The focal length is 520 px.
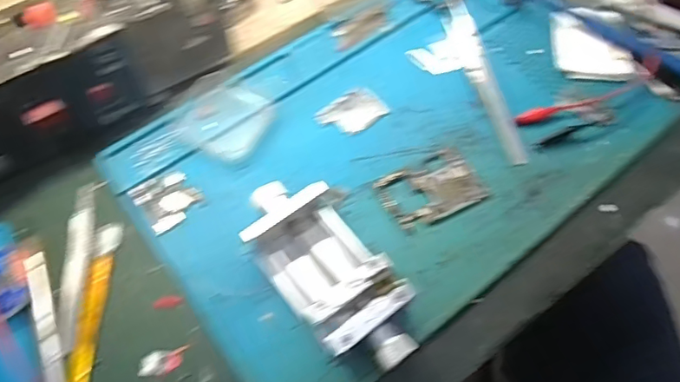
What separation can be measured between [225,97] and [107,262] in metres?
0.148

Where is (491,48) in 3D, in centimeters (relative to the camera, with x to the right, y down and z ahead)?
(12.6, -11.9, 43.2)

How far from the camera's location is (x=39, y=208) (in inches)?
14.74

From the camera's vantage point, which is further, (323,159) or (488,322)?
(323,159)

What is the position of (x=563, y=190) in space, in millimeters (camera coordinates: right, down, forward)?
(158, 0, 367)

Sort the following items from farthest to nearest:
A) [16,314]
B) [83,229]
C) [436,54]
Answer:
[436,54], [83,229], [16,314]

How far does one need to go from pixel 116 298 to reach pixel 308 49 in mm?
240

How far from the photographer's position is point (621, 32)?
0.436 m

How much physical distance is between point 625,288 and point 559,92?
1.274ft

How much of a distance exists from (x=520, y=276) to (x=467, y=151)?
98mm

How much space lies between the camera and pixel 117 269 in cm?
34.5

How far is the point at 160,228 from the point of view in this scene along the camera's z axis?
0.358 meters

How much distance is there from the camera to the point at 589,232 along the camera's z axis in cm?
35.9

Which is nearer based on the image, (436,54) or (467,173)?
(467,173)

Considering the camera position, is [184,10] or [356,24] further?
[356,24]

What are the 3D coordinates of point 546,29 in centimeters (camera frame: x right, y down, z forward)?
(17.5, -13.7, 43.8)

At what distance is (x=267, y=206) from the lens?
0.342 metres

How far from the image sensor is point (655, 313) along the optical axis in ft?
2.116

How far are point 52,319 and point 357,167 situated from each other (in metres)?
0.225

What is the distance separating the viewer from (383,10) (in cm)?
44.9

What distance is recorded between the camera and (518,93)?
40.4 centimetres

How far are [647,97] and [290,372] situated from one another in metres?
0.341

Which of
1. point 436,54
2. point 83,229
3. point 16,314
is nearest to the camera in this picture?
point 16,314
